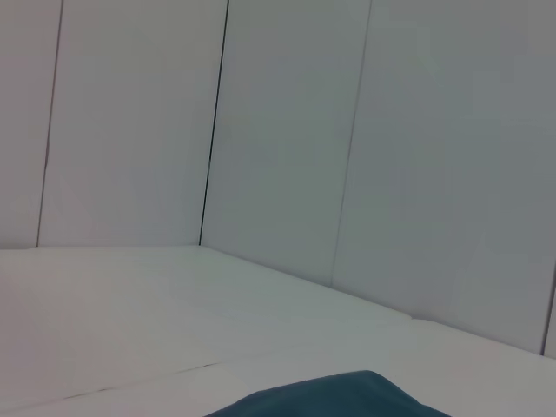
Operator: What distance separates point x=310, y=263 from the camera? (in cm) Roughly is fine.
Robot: 107
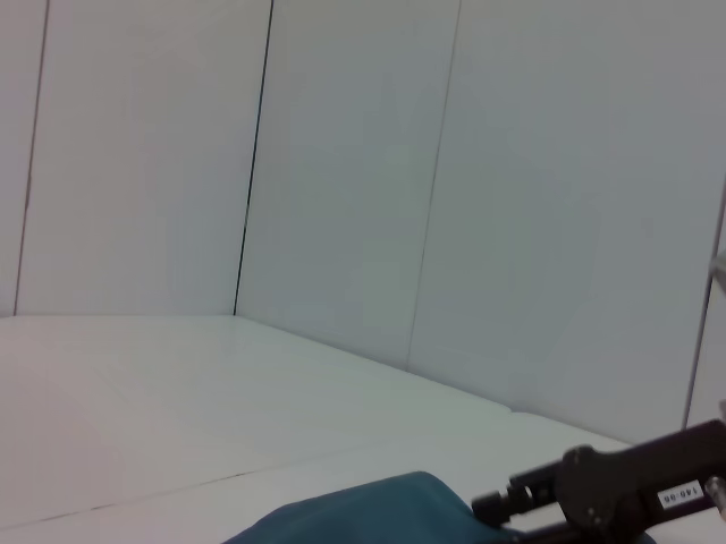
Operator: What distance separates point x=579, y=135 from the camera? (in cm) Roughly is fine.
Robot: 87
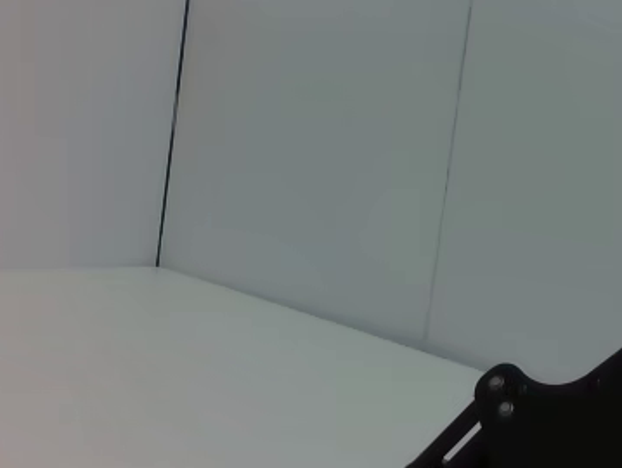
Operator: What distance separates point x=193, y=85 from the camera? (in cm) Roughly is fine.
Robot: 123
